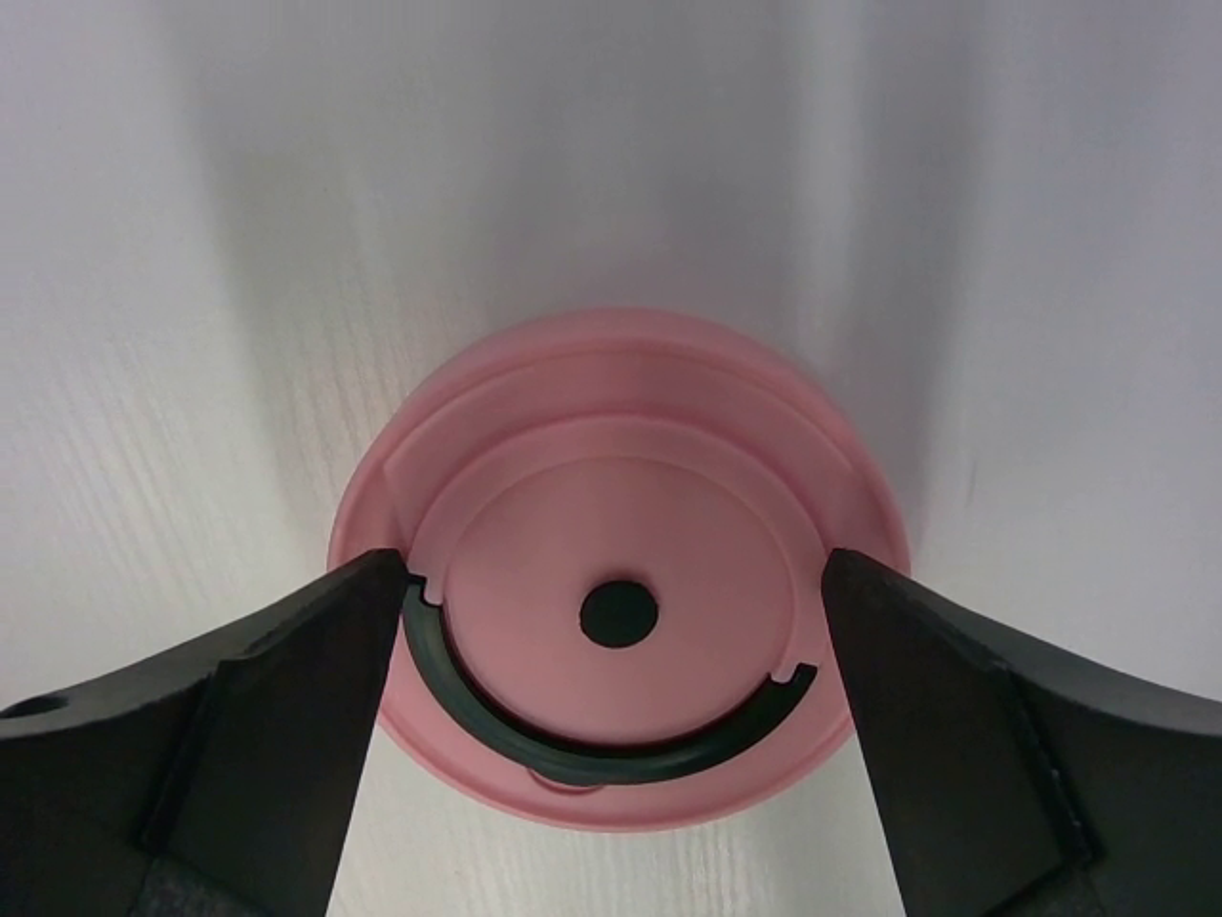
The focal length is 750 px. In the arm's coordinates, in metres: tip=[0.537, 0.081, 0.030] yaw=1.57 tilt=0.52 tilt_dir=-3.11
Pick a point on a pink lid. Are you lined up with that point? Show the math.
Pink lid: at (621, 491)
Going straight down, the gripper lands at: (610, 560)
Error right in the image ~ 0.002 m
Error up in the image ~ 0.015 m
Image right, in the arm's axes = (cos(yaw), sin(yaw)) = (cos(1.57), sin(1.57)) = (0.001, 1.000)
Image up, in the arm's axes = (-sin(yaw), cos(yaw)) = (-1.000, 0.001)
Move = error right * image right + error up * image up = 0.002 * (0.001, 1.000) + 0.015 * (-1.000, 0.001) = (-0.015, 0.002) m
New position = tip + move = (0.537, 0.081) + (-0.015, 0.002) = (0.522, 0.083) m
Length of the move = sqrt((-0.015)**2 + 0.002**2) = 0.015 m
Lined up (within 0.02 m)? 0.015 < 0.02, so yes
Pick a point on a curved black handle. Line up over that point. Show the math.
Curved black handle: at (569, 763)
Going straight down, the gripper lands at: (610, 560)
Error right in the image ~ -0.010 m
Error up in the image ~ -0.049 m
Image right, in the arm's axes = (cos(yaw), sin(yaw)) = (cos(1.57), sin(1.57)) = (0.001, 1.000)
Image up, in the arm's axes = (-sin(yaw), cos(yaw)) = (-1.000, 0.001)
Move = error right * image right + error up * image up = -0.010 * (0.001, 1.000) + (-0.049) * (-1.000, 0.001) = (0.049, -0.010) m
New position = tip + move = (0.537, 0.081) + (0.049, -0.010) = (0.586, 0.071) m
Length of the move = sqrt(0.049**2 + (-0.010)**2) = 0.050 m
Lined up before the move (within 0.02 m)? 0.050 >= 0.02, so no
